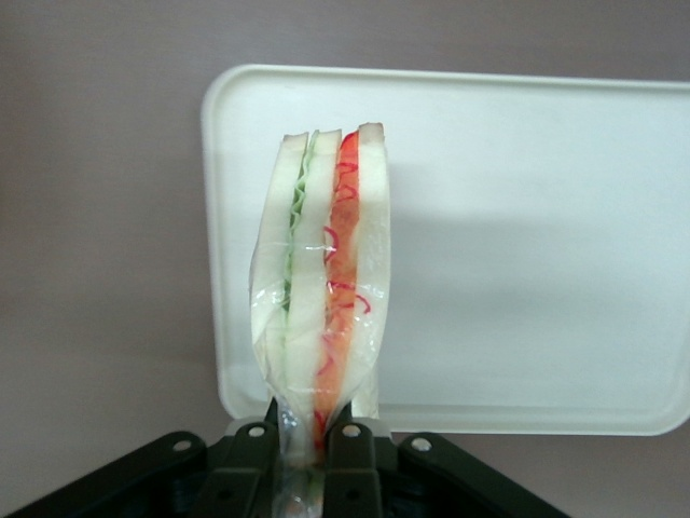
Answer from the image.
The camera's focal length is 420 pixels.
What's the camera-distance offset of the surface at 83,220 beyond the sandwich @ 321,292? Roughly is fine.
0.17 m
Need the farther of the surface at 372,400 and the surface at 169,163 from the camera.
the surface at 169,163
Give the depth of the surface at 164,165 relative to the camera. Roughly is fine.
0.28 m
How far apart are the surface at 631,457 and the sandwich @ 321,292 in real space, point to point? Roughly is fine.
0.37 m
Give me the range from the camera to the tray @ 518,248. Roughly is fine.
0.30 m
